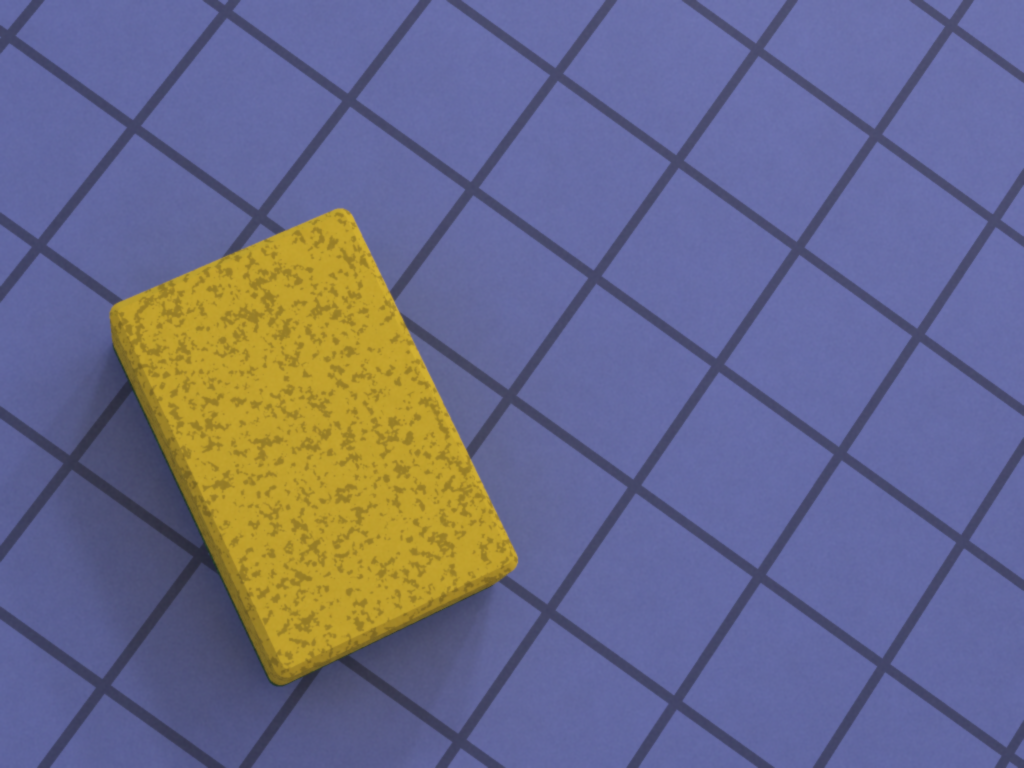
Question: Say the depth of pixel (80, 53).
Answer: Around 597 mm.

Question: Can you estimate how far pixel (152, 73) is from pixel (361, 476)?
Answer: 132 mm

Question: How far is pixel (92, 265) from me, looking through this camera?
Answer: Pixel (92, 265) sits about 586 mm away.

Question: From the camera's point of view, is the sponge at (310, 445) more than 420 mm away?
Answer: yes

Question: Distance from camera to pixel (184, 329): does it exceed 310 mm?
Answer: yes

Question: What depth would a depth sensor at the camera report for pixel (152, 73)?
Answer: Roughly 599 mm.

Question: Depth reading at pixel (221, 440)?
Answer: Roughly 544 mm from the viewpoint.

